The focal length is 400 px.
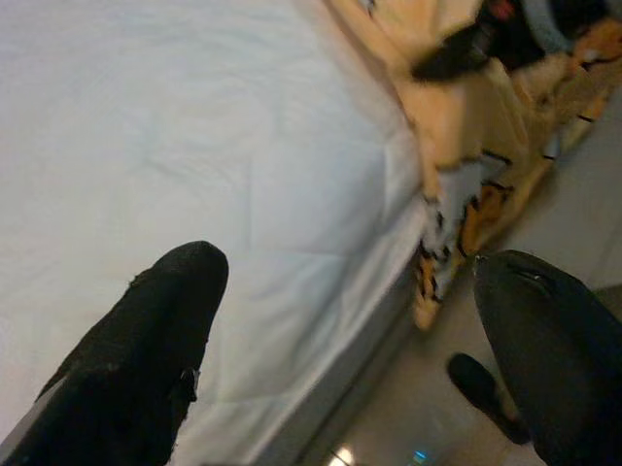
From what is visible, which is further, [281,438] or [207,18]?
[207,18]

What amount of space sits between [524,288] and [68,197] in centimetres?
36.1

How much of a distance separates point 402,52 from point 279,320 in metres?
0.26

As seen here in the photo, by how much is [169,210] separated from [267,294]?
0.11 meters

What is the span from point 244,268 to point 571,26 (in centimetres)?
27.8

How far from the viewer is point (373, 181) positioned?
0.34 m

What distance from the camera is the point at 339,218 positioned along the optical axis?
329 millimetres

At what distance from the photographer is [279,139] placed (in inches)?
13.57

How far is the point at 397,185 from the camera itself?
0.36 meters

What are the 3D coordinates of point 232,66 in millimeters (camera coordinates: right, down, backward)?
(-82, -166, -393)

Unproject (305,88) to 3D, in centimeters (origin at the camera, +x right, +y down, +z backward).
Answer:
(-0.9, -13.4, -36.8)

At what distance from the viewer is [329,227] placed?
32.5 centimetres

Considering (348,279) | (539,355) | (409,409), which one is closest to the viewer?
(539,355)

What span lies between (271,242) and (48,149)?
239mm

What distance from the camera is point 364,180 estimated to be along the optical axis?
0.34 metres

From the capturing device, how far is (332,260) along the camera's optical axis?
324mm

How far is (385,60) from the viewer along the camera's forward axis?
36.2 centimetres

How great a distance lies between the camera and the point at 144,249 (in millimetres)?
304

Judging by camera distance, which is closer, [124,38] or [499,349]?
[499,349]

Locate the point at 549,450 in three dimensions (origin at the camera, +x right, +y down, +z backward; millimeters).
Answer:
(40, 38, -67)

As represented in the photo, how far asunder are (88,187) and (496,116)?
0.39 metres

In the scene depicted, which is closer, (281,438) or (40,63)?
(281,438)

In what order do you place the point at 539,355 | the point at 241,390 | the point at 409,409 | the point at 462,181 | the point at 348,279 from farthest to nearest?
the point at 409,409
the point at 462,181
the point at 348,279
the point at 241,390
the point at 539,355
